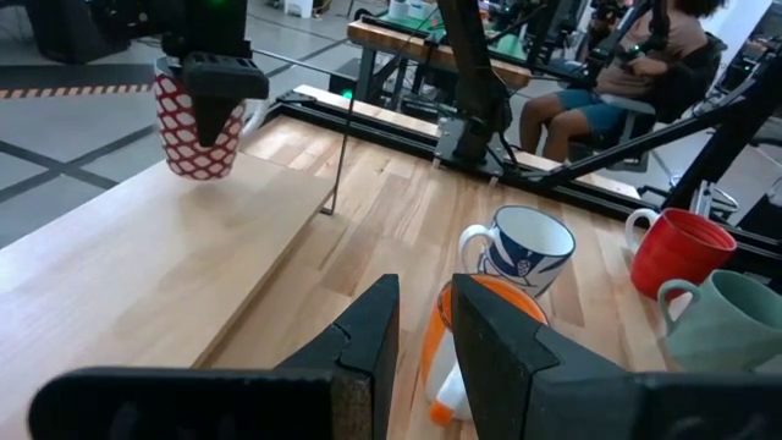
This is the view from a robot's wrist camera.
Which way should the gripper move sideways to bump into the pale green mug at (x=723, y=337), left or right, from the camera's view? right
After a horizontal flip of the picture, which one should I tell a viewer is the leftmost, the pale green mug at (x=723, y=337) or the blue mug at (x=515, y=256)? the pale green mug
